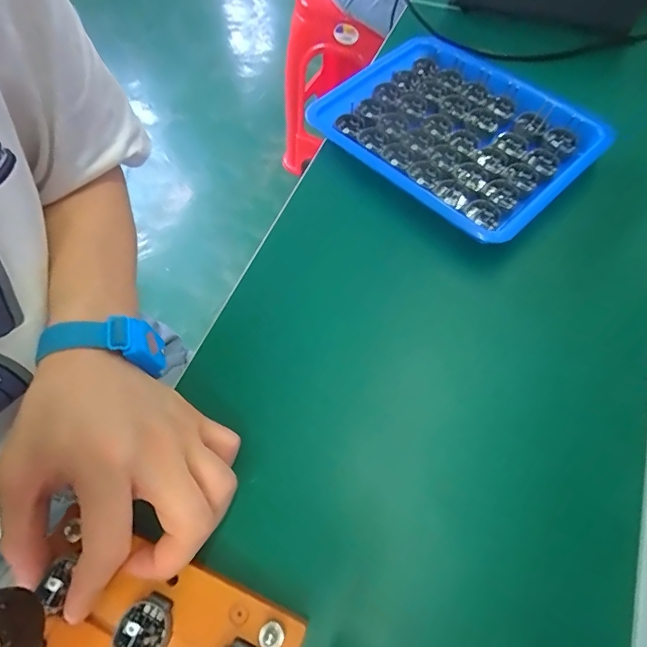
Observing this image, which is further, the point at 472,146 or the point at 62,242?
the point at 472,146

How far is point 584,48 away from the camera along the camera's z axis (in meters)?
0.44

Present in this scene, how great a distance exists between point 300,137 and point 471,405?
3.178ft

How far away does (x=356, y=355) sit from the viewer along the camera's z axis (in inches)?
24.21

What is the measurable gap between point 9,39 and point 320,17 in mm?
962

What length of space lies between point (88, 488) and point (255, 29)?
6.888 ft

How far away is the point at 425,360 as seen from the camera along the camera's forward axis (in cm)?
54.0

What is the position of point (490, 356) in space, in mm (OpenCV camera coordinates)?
(195, 39, 493)

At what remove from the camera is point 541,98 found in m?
0.38

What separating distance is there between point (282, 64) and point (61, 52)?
5.845 ft

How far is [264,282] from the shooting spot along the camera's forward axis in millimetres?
634

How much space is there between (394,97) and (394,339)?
28.2 centimetres

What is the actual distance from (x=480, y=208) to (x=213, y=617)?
327 mm

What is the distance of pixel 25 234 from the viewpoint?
276mm

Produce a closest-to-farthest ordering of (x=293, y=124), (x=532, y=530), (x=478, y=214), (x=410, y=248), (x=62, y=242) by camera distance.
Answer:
1. (x=62, y=242)
2. (x=478, y=214)
3. (x=410, y=248)
4. (x=532, y=530)
5. (x=293, y=124)

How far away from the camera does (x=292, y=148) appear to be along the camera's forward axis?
1.27 metres

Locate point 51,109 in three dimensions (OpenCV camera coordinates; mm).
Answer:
(-177, -139, 274)

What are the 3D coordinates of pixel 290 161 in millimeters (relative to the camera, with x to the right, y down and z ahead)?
(-107, -517, 1344)

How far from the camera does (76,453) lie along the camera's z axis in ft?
0.66

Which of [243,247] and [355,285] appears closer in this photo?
[355,285]

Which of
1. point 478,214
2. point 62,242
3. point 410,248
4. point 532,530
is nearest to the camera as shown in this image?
point 62,242

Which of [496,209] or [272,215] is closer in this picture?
[496,209]

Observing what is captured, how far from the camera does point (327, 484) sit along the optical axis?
0.68m
